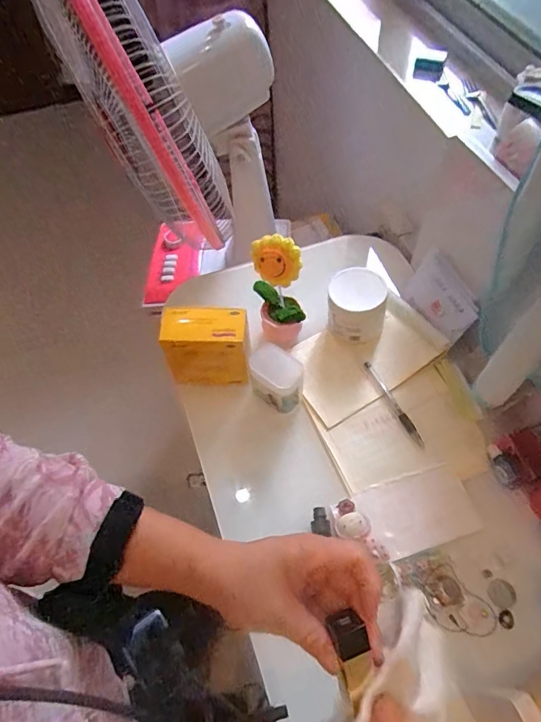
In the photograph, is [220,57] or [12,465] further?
[220,57]

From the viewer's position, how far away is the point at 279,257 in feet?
1.83

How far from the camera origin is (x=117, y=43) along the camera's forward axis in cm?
47.6

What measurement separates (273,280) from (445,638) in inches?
17.20

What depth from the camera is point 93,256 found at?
692 millimetres

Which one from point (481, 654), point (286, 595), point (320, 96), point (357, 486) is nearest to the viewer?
point (286, 595)

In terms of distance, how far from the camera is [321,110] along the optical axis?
1.24 meters

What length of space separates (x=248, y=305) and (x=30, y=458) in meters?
0.48

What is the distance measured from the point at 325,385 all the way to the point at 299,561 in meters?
0.32

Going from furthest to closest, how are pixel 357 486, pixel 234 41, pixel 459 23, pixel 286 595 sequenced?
pixel 459 23 > pixel 234 41 > pixel 357 486 > pixel 286 595

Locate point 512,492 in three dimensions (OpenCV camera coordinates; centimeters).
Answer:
(28.1, 15.3, 51.8)

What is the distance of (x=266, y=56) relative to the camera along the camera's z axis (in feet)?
2.15

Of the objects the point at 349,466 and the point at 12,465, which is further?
the point at 349,466

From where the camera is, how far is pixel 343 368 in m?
0.61

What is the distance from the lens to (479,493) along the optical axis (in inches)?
20.59

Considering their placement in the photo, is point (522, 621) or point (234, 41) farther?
point (234, 41)

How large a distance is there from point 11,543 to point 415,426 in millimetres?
445

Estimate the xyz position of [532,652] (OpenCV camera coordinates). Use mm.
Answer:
(256, 285, 433)

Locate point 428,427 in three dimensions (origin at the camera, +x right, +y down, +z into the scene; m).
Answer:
(0.200, 0.085, 0.570)

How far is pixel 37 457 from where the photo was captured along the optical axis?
32.9 cm

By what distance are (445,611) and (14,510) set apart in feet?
1.36

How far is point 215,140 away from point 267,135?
27.39 inches

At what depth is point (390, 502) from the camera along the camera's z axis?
20.68 inches
